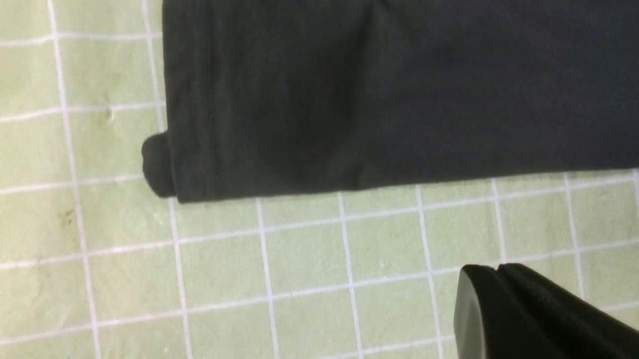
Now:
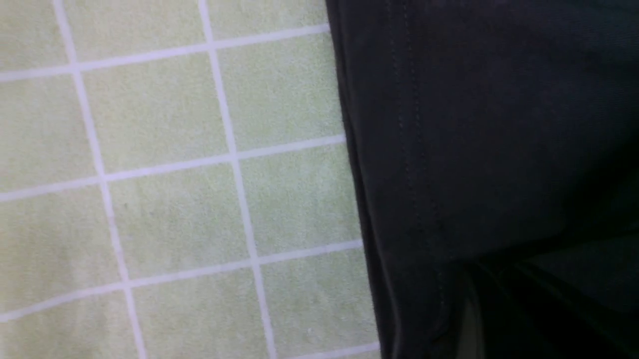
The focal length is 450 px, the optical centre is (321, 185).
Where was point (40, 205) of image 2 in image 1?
out of view
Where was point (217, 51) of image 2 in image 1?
out of view
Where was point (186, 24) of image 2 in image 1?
out of view
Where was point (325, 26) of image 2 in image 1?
out of view
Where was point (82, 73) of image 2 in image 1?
out of view
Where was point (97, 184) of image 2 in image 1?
out of view
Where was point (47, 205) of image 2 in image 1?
out of view
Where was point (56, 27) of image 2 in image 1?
out of view
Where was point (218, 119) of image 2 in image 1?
out of view
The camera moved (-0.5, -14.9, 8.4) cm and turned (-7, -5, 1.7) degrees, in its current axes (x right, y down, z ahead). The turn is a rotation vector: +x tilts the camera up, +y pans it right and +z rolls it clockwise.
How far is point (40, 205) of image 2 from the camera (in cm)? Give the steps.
Same point in image 1: out of view, so can't triangulate
Estimated depth ≈ 15.7 cm
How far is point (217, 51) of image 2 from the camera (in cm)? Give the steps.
Same point in image 1: out of view, so can't triangulate
Estimated depth ≈ 15.8 cm
